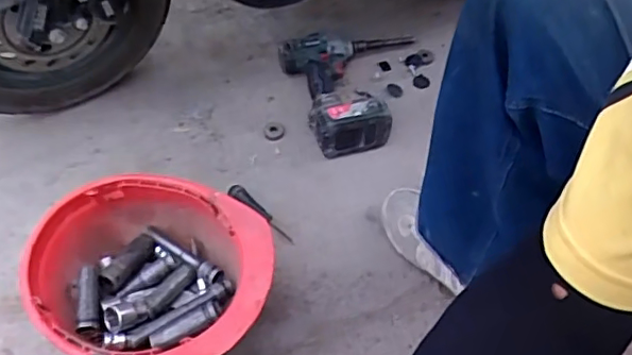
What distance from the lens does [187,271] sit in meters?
0.753

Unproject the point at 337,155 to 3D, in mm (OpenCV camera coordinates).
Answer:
(33, -33, 924)

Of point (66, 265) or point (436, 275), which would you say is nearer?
point (66, 265)

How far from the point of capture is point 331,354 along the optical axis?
2.521 ft

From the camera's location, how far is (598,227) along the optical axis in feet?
1.042

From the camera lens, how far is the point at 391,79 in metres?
1.045

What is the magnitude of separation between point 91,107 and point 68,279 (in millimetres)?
330

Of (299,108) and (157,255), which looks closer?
(157,255)

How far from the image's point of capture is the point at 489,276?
40.4 cm

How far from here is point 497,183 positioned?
576 millimetres

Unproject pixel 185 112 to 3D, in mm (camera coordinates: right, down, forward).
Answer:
(-208, -104, 976)

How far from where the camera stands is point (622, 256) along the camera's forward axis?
0.314 meters

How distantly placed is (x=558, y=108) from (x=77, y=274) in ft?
1.862

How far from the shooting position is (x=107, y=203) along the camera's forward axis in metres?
0.745

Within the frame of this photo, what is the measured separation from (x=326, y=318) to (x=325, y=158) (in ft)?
0.850

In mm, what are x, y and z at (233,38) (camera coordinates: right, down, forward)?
(-149, -250, 1097)

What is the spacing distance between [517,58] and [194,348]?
42.3 centimetres

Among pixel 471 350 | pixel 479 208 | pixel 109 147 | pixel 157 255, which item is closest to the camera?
pixel 471 350

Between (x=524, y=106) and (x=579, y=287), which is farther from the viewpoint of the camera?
(x=524, y=106)

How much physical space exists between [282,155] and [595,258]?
660 millimetres

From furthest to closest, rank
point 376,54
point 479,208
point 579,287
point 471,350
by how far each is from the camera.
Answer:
point 376,54 → point 479,208 → point 471,350 → point 579,287

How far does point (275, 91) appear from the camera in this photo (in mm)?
1020

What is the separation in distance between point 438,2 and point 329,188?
1.769 feet
